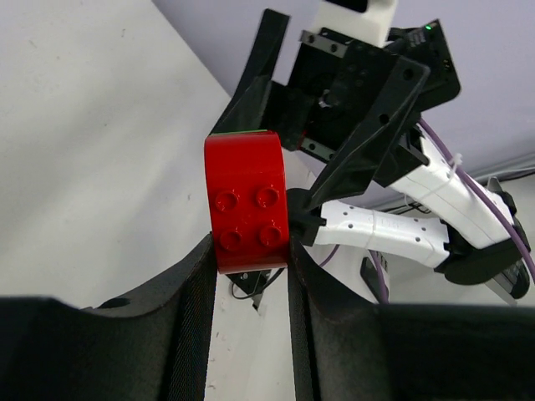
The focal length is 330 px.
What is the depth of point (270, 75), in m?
0.260
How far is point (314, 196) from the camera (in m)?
0.209
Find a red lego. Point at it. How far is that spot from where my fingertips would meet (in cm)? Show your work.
Where the fingertips would meet: pixel (253, 241), depth ≈ 14.9 cm
Red lego: pixel (244, 163), depth ≈ 12.7 cm
Forward = object depth − fingertip depth = 12.7 − 14.9 = -2.2 cm
Right of the fingertips ≈ -0.3 cm
Down from the fingertips ≈ -3.3 cm
Straight-line distance = √(forward² + right² + down²) = √((-2.2)² + (-0.3)² + (-3.3)²) = 4.0 cm
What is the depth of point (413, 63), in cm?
21.4
